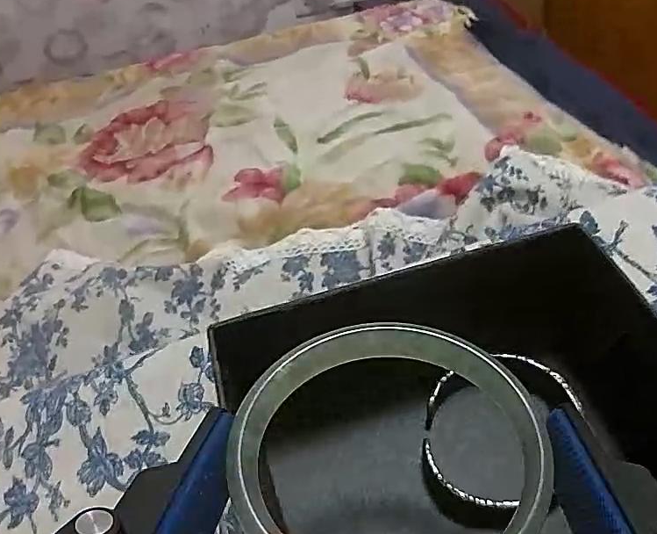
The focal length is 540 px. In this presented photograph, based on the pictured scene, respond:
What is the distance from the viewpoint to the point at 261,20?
1846mm

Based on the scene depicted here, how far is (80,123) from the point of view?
1.020 metres

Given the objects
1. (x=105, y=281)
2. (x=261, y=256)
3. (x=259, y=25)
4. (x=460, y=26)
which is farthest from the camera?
(x=259, y=25)

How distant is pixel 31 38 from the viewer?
1554mm

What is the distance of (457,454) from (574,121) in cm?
80.4

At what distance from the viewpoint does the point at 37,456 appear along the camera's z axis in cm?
19.4

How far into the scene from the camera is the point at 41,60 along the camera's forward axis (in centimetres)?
162.0

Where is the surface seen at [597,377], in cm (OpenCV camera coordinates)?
(9.5, 4.0, 17.3)

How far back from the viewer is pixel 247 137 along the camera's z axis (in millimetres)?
891

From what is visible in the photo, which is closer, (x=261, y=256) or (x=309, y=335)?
(x=309, y=335)

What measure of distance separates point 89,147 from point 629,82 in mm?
1476

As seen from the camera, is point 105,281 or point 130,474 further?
point 105,281

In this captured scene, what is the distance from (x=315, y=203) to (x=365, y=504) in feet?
1.913

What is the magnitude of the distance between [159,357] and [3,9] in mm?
1850

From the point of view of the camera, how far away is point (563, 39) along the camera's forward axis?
62.73 inches

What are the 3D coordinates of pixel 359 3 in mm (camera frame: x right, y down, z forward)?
(96, -1009, 1903)

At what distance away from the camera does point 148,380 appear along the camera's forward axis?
21.5cm
